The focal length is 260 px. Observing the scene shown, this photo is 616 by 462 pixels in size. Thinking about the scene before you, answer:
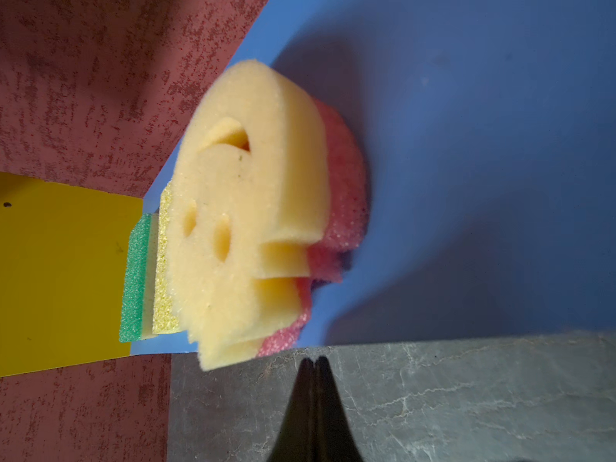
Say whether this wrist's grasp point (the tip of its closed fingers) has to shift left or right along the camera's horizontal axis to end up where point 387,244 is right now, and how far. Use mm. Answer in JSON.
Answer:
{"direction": "right", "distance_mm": 27}

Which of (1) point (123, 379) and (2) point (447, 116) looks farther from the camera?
(1) point (123, 379)

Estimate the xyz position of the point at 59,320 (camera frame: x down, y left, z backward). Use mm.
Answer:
(93, 275, -291)

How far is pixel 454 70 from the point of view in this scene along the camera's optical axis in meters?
0.076

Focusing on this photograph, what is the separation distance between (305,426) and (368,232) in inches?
2.22

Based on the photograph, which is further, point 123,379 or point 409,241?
point 123,379

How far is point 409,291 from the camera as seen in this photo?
7.9 cm

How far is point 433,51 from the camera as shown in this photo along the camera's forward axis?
8.1 cm

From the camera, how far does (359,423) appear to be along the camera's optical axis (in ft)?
0.801

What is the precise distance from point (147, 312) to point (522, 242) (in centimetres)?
28.4

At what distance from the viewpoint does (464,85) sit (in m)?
0.073

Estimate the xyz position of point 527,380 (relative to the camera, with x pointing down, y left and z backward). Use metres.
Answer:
(0.088, -0.138, -0.163)

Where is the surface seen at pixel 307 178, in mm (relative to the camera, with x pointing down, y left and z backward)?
(-15, 0, -77)

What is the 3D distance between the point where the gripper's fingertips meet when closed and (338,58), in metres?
0.122

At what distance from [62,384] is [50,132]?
463mm

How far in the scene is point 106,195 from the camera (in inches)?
13.99

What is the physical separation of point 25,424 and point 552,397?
0.786 metres

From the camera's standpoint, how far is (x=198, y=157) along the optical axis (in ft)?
0.383

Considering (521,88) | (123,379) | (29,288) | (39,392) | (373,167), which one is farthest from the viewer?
(123,379)

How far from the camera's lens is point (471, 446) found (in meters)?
0.180

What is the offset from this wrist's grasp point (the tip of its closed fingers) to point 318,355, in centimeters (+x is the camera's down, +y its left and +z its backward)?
(8.1, -1.2, -19.5)

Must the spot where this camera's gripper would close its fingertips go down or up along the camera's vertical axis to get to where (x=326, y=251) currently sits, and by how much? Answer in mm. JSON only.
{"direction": "up", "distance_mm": 42}

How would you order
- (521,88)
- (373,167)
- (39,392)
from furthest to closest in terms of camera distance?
(39,392) > (373,167) > (521,88)

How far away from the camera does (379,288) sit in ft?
0.282

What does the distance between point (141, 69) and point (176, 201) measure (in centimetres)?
32.9

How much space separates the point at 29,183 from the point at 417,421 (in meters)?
0.468

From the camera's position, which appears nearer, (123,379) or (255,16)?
(255,16)
